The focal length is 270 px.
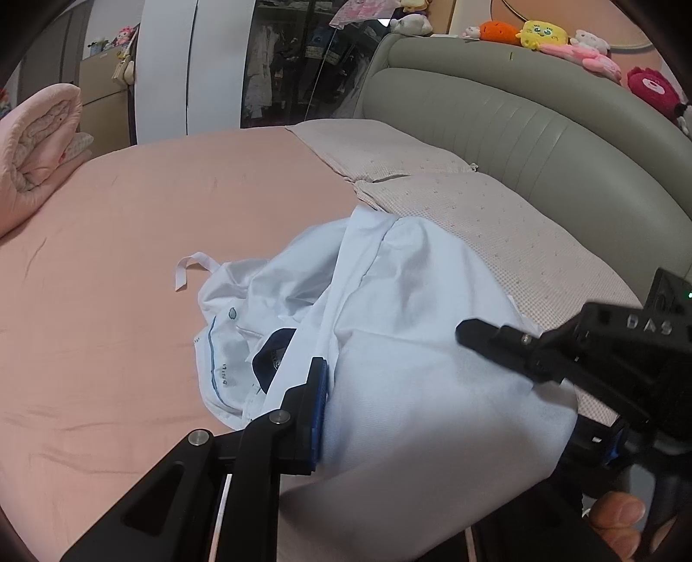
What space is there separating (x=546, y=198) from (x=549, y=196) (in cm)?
1.1

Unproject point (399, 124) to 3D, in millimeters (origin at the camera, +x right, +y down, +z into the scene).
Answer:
(230, -705, 909)

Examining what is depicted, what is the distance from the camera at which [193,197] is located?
1.505 feet

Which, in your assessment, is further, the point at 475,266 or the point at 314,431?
the point at 475,266

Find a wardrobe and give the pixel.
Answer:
(172,65)

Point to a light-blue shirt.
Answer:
(411, 302)

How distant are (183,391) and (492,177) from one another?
31.73 inches

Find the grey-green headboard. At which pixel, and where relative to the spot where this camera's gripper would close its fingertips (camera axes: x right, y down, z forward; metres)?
(540, 121), offset (0.545, -0.519, 0.329)

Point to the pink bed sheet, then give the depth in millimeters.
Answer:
(129, 259), 309 millimeters

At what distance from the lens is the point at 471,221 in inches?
17.70

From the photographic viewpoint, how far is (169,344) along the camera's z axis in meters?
0.235

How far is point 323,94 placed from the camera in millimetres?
1582

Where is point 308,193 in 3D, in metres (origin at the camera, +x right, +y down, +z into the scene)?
(-0.073, -0.216, 0.525)

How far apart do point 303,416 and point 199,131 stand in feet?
6.580

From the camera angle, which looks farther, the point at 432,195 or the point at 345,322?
the point at 432,195

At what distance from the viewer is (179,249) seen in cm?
34.1

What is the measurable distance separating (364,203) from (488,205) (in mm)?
277

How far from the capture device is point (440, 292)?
15.1cm

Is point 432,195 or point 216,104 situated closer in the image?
point 432,195

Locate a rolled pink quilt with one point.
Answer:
(39, 146)

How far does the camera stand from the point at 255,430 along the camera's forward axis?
73mm

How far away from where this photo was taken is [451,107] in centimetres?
68.8
